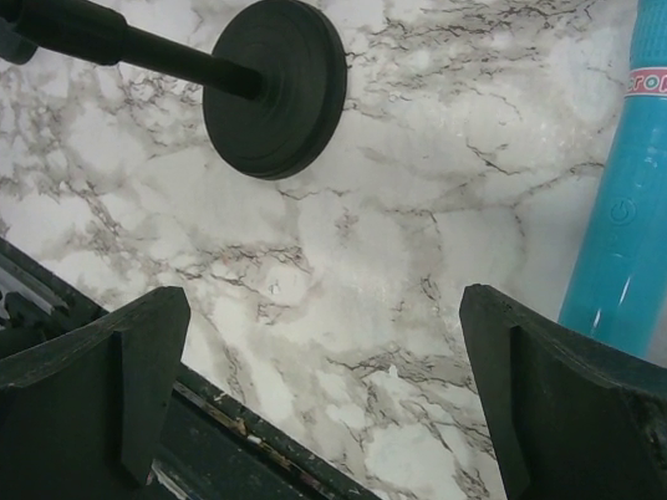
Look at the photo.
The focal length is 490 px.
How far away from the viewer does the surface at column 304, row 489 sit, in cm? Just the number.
31.0
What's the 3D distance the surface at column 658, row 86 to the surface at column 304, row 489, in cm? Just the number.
28.5
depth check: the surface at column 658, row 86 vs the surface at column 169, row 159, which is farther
surface at column 169, row 159
